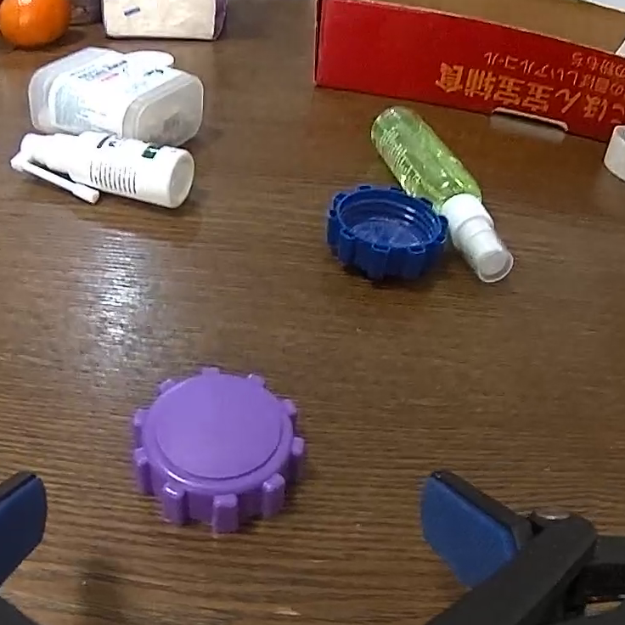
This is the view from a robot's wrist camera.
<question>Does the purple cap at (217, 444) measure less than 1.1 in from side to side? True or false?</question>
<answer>false</answer>
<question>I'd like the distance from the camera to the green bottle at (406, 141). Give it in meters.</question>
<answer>around 0.314 m</answer>
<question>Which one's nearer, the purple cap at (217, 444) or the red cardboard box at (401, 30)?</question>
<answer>the purple cap</answer>
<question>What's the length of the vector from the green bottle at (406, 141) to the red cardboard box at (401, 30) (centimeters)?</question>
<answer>around 12.5 cm</answer>
